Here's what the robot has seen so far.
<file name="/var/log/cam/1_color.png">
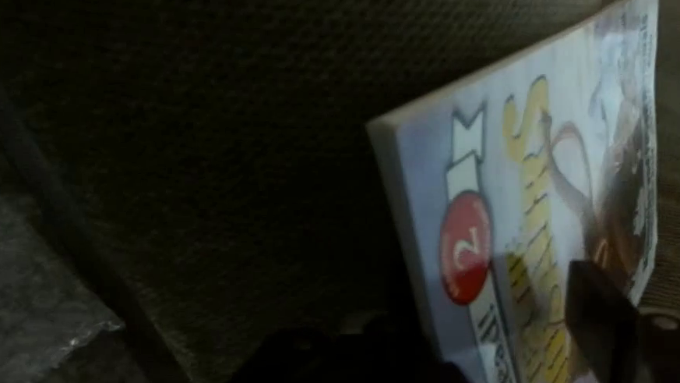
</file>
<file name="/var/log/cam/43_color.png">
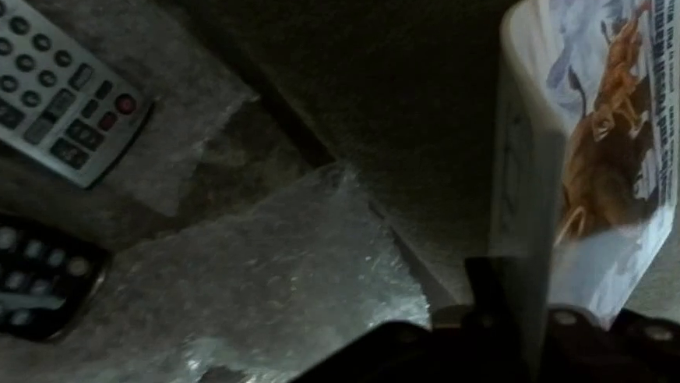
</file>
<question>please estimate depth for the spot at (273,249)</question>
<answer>0.308 m.</answer>
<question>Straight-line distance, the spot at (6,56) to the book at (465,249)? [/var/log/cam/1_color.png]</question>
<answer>0.124 m.</answer>
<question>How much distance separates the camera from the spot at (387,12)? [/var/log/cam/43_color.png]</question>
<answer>0.216 m.</answer>
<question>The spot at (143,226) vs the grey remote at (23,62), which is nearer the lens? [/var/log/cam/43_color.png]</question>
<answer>The grey remote at (23,62).</answer>
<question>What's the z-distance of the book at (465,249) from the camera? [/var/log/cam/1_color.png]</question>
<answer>0.120 m.</answer>
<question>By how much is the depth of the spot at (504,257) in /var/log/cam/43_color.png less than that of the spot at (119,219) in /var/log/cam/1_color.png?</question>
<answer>0.028 m.</answer>
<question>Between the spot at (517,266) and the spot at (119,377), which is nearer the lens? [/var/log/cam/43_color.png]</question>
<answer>The spot at (517,266).</answer>
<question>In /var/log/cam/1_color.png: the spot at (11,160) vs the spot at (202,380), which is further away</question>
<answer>The spot at (202,380).</answer>
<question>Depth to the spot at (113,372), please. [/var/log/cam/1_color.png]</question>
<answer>0.205 m.</answer>
